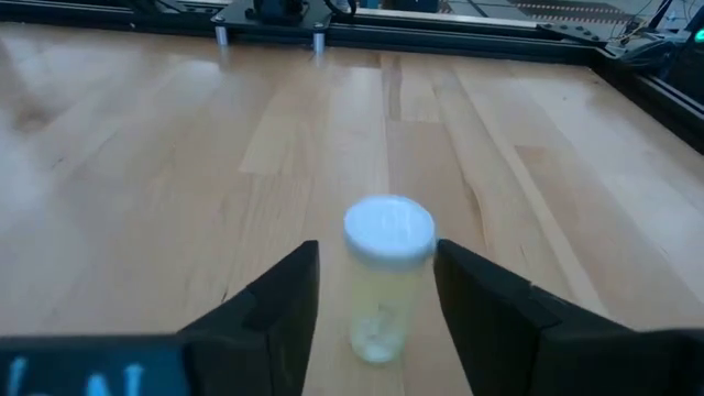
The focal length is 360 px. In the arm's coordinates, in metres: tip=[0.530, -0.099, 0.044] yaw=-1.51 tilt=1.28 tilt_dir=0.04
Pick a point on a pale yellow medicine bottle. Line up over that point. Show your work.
Pale yellow medicine bottle: at (384, 274)
Going straight down, the gripper lands at: (384, 255)
Gap right in the picture ≈ 0.000 m
Gap up in the picture ≈ -0.006 m
Picture right, in the arm's axes = (cos(yaw), sin(yaw)) = (cos(-1.51), sin(-1.51)) = (0.061, -0.998)
Picture up, in the arm's axes = (-sin(yaw), cos(yaw)) = (0.998, 0.061)
Move = gap right * picture right + gap up * picture up = 0.000 * (0.061, -0.998) + (-0.006) * (0.998, 0.061) = (-0.006, 0.000) m
New position = tip + move = (0.530, -0.099) + (-0.006, 0.000) = (0.524, -0.099) m
Length of the move = sqrt((-0.006)^2 + 0.000^2) = 0.006 m
Lined up before moving (within 0.02 m)? 0.006 < 0.02, so yes
